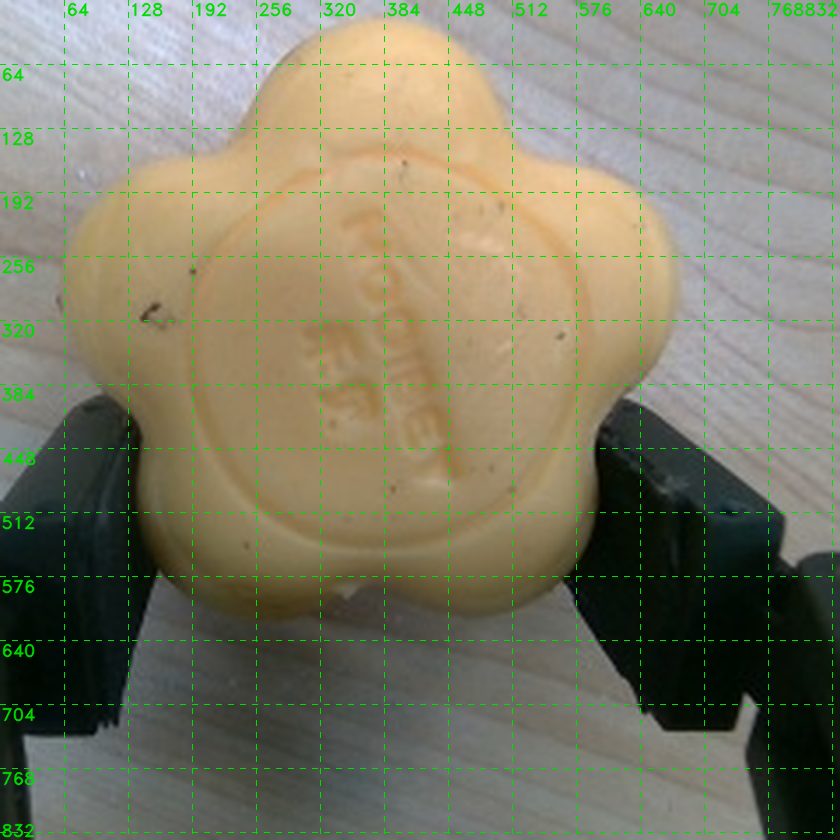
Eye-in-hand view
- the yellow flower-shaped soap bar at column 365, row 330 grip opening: 55 mm
